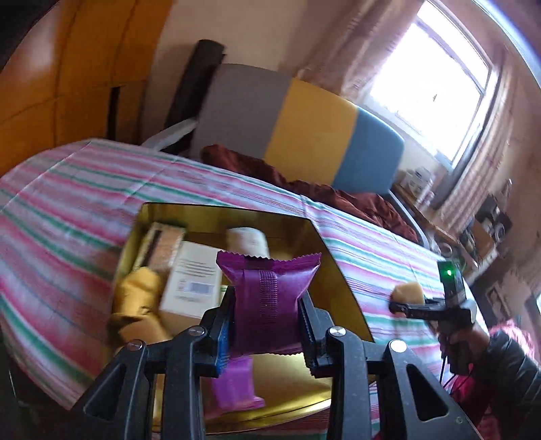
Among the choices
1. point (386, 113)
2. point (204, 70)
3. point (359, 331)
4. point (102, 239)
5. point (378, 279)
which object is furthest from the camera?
point (386, 113)

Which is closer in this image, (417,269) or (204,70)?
(417,269)

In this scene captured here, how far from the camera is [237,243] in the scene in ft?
0.894

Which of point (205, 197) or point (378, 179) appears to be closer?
point (205, 197)

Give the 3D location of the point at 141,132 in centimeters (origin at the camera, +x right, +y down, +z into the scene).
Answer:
(-84.0, -69.4, 109.6)

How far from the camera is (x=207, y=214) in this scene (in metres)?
0.300

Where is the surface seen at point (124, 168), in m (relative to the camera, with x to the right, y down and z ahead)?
(-0.328, -0.157, 0.385)

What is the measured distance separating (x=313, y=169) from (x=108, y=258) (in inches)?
37.71

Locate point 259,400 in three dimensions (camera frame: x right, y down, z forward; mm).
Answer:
(-6, 151, 147)

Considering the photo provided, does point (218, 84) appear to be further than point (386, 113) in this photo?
No

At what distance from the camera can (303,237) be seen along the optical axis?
1.167 ft

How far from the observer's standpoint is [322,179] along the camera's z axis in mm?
1009

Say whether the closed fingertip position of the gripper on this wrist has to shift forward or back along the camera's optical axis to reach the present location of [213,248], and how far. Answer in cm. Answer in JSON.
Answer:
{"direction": "forward", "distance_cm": 10.1}

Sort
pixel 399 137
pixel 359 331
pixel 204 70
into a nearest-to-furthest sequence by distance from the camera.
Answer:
pixel 359 331 < pixel 204 70 < pixel 399 137

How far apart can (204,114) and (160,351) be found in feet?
3.400

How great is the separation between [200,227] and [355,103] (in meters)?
1.259

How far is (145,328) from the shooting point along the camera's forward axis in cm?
13.1

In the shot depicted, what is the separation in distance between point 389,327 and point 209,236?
0.342 metres

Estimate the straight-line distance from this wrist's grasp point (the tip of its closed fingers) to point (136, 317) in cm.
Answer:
11.2

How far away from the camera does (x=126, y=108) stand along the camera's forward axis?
31.79 inches

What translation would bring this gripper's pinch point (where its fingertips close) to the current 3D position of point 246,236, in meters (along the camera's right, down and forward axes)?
(-0.026, -0.033, 0.151)

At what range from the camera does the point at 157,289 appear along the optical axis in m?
0.179

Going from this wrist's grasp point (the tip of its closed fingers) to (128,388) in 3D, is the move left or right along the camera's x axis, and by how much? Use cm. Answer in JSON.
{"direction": "left", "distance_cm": 4.3}

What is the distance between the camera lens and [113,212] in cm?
28.4

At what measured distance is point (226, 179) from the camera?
1.542ft

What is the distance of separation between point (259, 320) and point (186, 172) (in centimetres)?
43.4

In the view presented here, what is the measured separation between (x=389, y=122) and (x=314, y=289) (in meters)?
1.411
